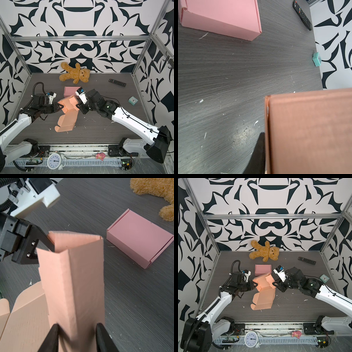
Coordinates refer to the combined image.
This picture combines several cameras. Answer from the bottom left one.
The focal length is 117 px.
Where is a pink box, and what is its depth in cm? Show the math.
Location: (139, 235)
Endpoints: (117, 218), (161, 253)
Size in pixels = √((161 − 117)² + (253 − 218)²) = 56 px
Real size ≈ 15.6 cm
Distance from the camera = focal length × real size ÷ size in pixels = 117 × 15.6 ÷ 56 = 32.6 cm
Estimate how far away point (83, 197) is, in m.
0.506
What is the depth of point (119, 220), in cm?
36.6
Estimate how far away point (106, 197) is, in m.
0.474
